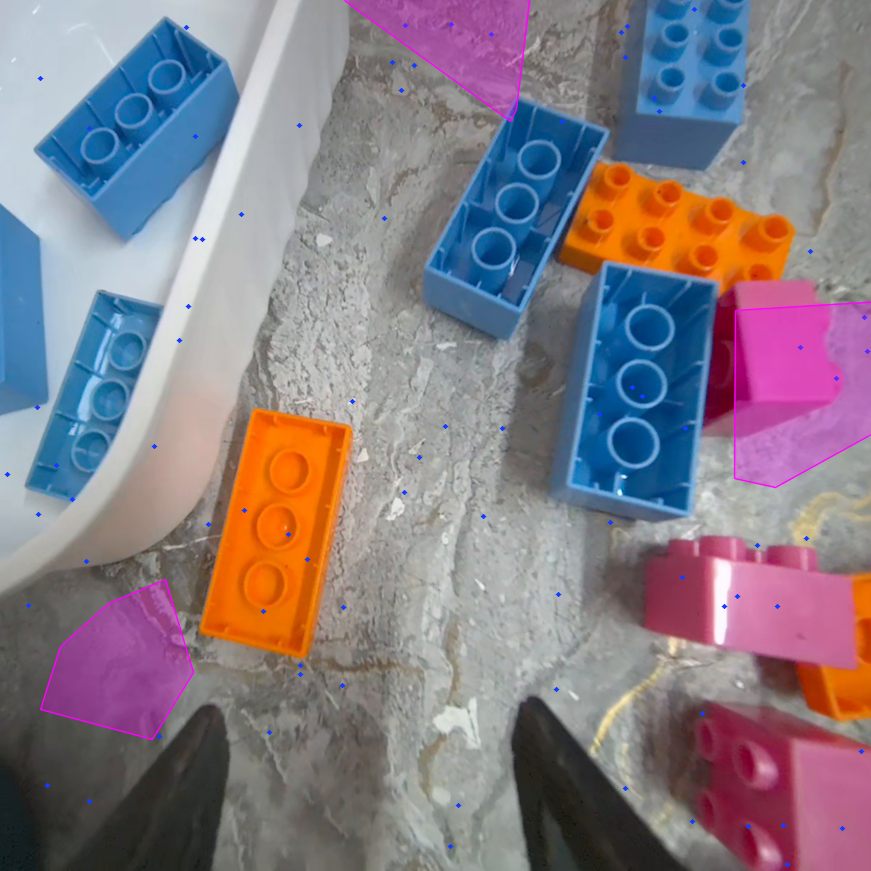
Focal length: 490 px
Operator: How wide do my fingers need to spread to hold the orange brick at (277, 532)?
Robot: approximately 3.3 centimetres
